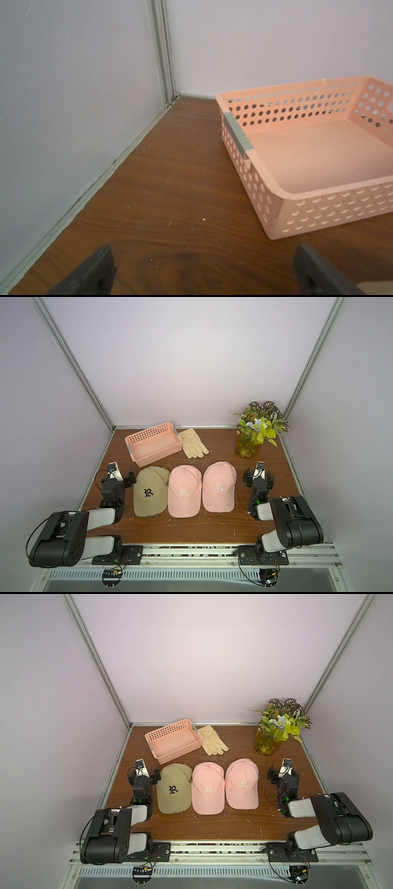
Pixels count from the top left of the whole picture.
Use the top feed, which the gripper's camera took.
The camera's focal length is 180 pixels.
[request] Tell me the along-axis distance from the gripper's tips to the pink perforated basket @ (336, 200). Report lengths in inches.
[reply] 2.8
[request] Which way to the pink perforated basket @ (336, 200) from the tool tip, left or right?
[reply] right
